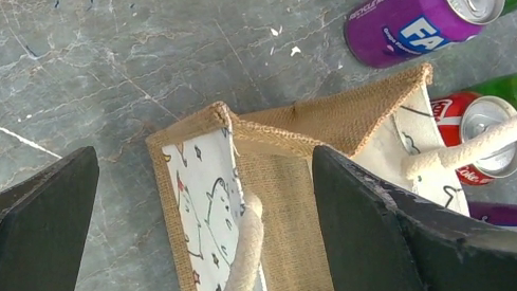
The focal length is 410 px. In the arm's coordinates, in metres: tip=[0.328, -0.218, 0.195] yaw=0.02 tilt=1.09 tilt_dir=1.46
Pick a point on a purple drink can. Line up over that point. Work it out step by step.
Purple drink can: at (443, 3)
Spot straight below the gripper: (148, 173)
Gap right in the image ≈ 0.185 m
Gap up in the image ≈ 0.109 m
Image right, in the arm's axes = (cos(yaw), sin(yaw)) = (cos(0.02), sin(0.02)) = (1.000, 0.020)
Image up, in the arm's axes = (-sin(yaw), cos(yaw)) = (-0.020, 1.000)
Move = gap right × image right + gap up × image up = 0.185 × (1.000, 0.020) + 0.109 × (-0.020, 1.000) = (0.183, 0.113) m
New position = tip + move = (0.328, -0.218) + (0.183, 0.113) = (0.511, -0.105) m
Length of the move = √(0.183² + 0.113²) = 0.215 m
Lined up before moving (within 0.02 m)? 0.215 ≥ 0.02, so no
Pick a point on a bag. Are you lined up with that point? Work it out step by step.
Bag: at (204, 166)
Spot straight below the gripper: (148, 173)
Gap right in the image ≈ 0.021 m
Gap up in the image ≈ 0.001 m
Image right, in the arm's axes = (cos(yaw), sin(yaw)) = (cos(0.02), sin(0.02)) = (1.000, 0.020)
Image up, in the arm's axes = (-sin(yaw), cos(yaw)) = (-0.020, 1.000)
Move = gap right × image right + gap up × image up = 0.021 × (1.000, 0.020) + 0.001 × (-0.020, 1.000) = (0.021, 0.001) m
New position = tip + move = (0.328, -0.218) + (0.021, 0.001) = (0.349, -0.217) m
Length of the move = √(0.021² + 0.001²) = 0.021 m
Lined up (within 0.02 m)? 0.021 ≥ 0.02, so no
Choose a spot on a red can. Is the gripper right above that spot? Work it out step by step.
Red can: at (464, 113)
Spot straight below the gripper: (148, 173)
Gap right in the image ≈ 0.190 m
Gap up in the image ≈ 0.033 m
Image right, in the arm's axes = (cos(yaw), sin(yaw)) = (cos(0.02), sin(0.02)) = (1.000, 0.020)
Image up, in the arm's axes = (-sin(yaw), cos(yaw)) = (-0.020, 1.000)
Move = gap right × image right + gap up × image up = 0.190 × (1.000, 0.020) + 0.033 × (-0.020, 1.000) = (0.189, 0.037) m
New position = tip + move = (0.328, -0.218) + (0.189, 0.037) = (0.517, -0.181) m
Length of the move = √(0.189² + 0.037²) = 0.193 m
Lined up (within 0.02 m)? 0.193 ≥ 0.02, so no
